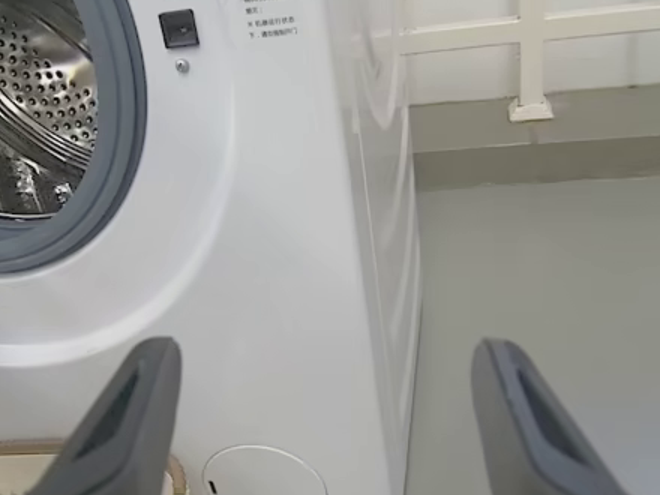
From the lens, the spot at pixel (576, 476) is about 3.2 in away.
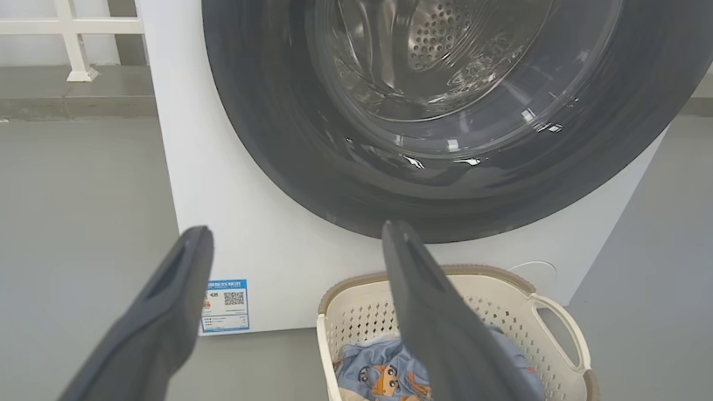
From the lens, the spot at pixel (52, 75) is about 42.2 in away.
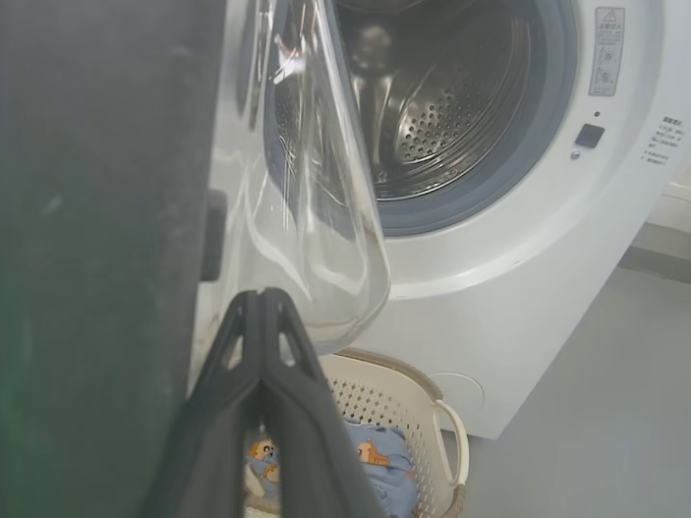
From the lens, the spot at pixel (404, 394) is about 25.0 in away.
